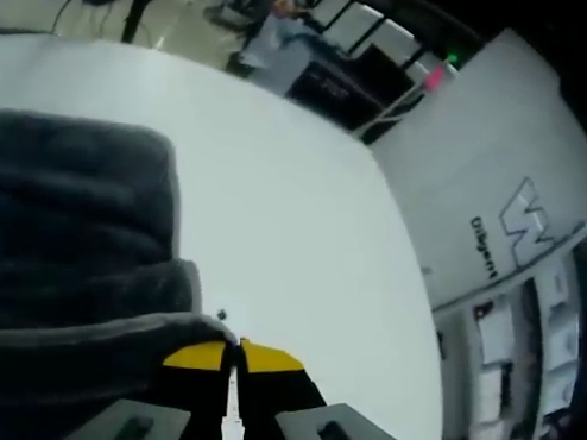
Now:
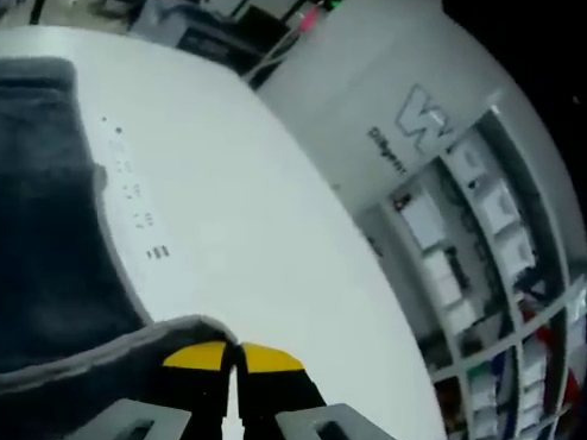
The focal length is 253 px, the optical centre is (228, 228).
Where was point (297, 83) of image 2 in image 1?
[412, 148]
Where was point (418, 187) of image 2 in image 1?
[503, 301]
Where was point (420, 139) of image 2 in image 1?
[517, 241]
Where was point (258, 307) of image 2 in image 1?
out of view
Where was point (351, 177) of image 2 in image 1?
[442, 266]
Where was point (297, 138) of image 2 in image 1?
[401, 209]
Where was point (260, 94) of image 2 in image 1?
[373, 150]
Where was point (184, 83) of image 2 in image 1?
[323, 195]
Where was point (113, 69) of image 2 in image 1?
[229, 168]
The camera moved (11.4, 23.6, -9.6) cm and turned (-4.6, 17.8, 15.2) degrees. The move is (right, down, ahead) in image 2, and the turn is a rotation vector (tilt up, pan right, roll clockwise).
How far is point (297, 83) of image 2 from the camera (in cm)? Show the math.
Match in image 1: (412, 148)
Lens distortion: too large to triangulate
Depth ≈ 217.1 cm
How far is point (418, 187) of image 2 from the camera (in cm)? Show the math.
Match in image 1: (503, 301)
Lens distortion: too large to triangulate
Depth ≈ 154.8 cm
